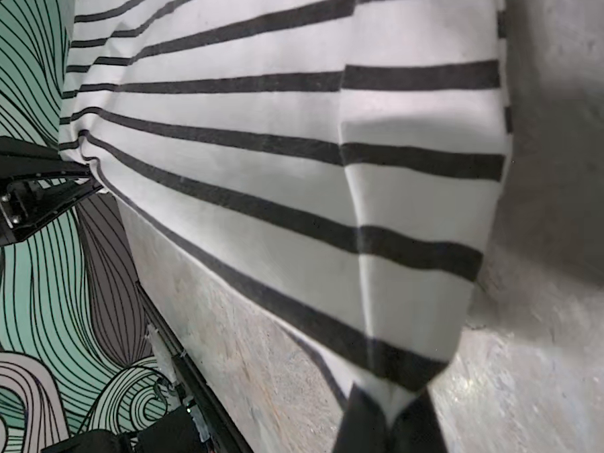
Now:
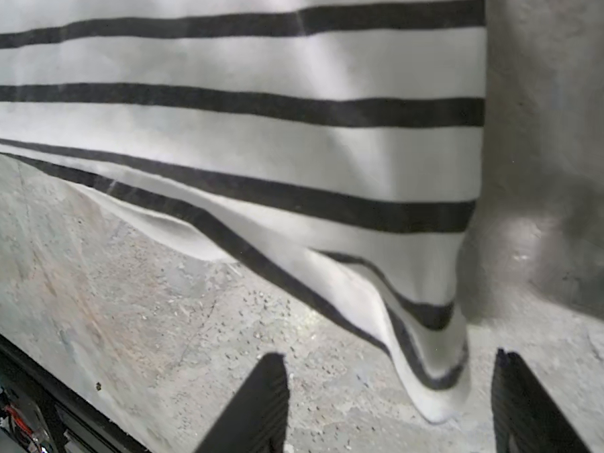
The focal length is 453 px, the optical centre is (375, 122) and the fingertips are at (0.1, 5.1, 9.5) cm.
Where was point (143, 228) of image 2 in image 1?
[294, 347]
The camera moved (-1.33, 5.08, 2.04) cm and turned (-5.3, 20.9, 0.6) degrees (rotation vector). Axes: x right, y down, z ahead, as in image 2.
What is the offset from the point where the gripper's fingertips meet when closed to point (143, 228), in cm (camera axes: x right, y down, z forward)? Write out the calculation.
In image 1: (294, 347)
Lens distortion: small, but non-square pixels can throw off triangulation
Depth ~ 16.9 cm
Right of the camera ~ -8.7 cm
Down from the camera ~ 3.7 cm
From the fingertips = (right, down, depth) - fingertips = (-8.7, 3.7, 16.9) - (0.1, 5.1, 9.5) = (-8.8, -1.4, 7.4) cm
Between the fingers? no
